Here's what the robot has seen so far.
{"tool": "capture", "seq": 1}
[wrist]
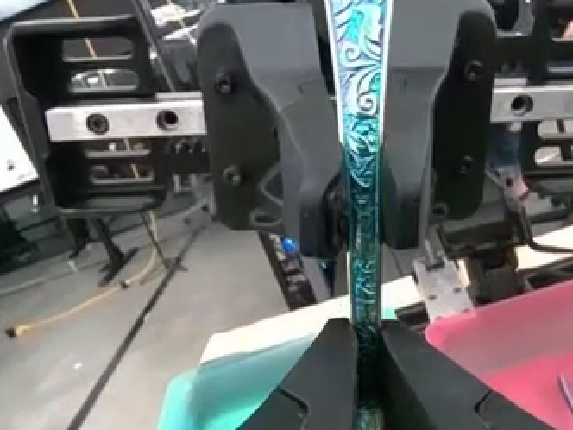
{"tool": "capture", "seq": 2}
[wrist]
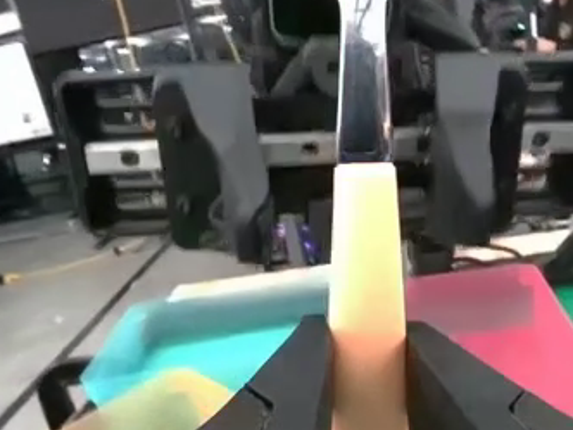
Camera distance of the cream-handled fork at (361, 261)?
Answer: approx. 0.10 m
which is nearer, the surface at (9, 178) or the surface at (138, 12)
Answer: the surface at (138, 12)
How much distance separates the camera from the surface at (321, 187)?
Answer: approx. 0.21 m
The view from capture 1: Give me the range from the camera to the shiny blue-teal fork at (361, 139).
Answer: approx. 0.09 m
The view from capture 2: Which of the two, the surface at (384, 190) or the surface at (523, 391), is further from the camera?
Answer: the surface at (384, 190)
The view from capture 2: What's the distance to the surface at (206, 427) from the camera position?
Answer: approx. 0.06 m
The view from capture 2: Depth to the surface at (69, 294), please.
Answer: approx. 3.57 m
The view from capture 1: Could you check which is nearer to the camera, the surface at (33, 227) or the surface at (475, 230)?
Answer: the surface at (475, 230)
